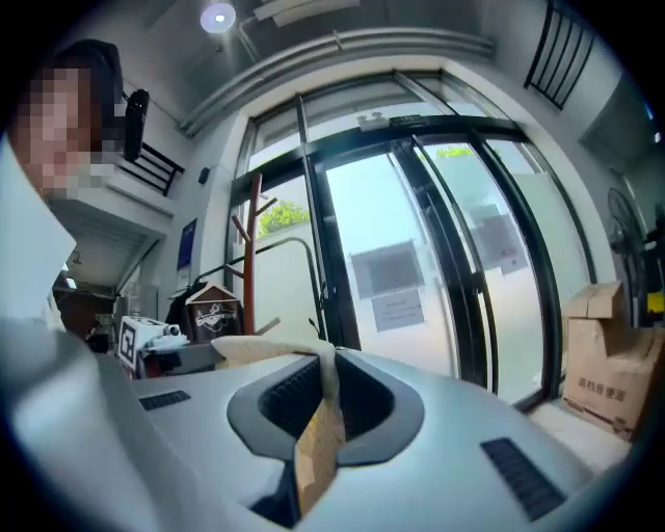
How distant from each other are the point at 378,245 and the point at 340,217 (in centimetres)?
36.6

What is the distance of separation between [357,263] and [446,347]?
0.798 metres

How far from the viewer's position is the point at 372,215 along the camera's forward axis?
1.092m

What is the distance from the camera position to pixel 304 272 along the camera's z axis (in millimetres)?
1167

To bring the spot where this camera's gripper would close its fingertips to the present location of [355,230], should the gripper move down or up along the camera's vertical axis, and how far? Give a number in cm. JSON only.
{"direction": "up", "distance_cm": 35.2}

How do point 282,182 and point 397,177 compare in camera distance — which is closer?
point 397,177

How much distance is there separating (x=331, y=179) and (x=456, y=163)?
1.100 meters

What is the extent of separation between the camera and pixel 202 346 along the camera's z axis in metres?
0.159

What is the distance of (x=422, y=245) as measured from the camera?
0.956 metres

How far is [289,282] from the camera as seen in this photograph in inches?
46.78

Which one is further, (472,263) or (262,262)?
(262,262)

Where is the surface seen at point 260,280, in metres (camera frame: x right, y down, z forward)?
(-0.613, 0.072, 1.276)

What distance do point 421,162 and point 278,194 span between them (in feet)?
4.339

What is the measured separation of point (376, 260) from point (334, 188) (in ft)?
2.334

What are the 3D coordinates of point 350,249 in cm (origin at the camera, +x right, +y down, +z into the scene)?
(13.1, -15.1, 107.9)

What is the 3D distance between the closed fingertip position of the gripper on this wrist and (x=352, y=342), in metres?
0.930

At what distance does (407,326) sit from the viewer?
885 millimetres

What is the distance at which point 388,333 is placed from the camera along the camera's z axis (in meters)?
0.909

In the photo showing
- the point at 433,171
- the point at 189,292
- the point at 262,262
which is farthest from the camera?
the point at 262,262

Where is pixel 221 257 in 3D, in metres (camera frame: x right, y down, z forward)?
(-1.022, -0.135, 1.283)

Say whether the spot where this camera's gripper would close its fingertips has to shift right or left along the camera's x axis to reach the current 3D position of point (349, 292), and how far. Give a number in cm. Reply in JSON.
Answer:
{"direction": "right", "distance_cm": 12.3}

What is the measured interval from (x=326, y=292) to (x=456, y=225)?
98.5 centimetres

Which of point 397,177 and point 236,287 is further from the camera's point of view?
point 236,287

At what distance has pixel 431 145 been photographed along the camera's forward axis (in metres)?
1.047

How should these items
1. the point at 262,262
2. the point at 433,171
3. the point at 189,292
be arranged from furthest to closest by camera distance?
the point at 262,262, the point at 433,171, the point at 189,292

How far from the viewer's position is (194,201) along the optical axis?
130.9 centimetres

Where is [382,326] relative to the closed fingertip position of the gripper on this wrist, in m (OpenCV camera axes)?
(0.325, 0.291, 0.818)
